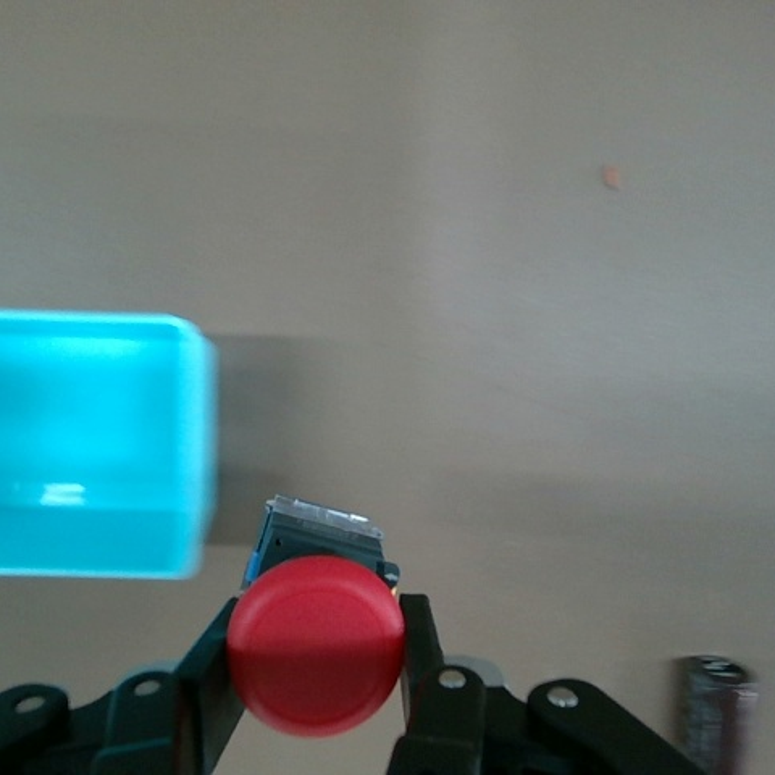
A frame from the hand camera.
From where the picture was taken, the red button is about 0.133 metres away.
Side to side, the width of the red button is about 0.037 metres.
